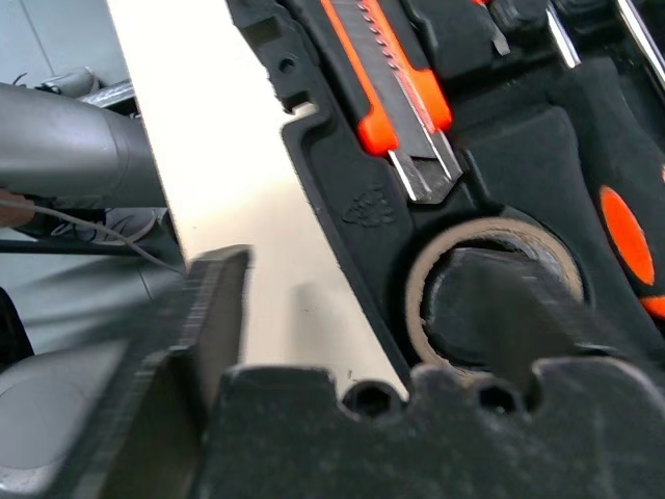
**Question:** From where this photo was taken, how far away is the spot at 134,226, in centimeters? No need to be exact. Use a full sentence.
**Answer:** The spot at 134,226 is at a depth of 97 cm.

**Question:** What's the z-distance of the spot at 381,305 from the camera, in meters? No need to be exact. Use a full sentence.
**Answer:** The spot at 381,305 is at a depth of 0.12 m.

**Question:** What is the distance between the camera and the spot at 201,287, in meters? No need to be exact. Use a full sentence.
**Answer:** The spot at 201,287 appears at a camera distance of 0.08 m.

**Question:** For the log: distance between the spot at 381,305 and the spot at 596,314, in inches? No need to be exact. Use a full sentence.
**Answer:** The distance separating the spot at 381,305 and the spot at 596,314 is roughly 2 in.

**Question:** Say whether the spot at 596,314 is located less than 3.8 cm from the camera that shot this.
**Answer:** No.

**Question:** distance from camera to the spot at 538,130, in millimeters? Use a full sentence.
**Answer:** From where the picture was taken, the spot at 538,130 is about 130 mm away.

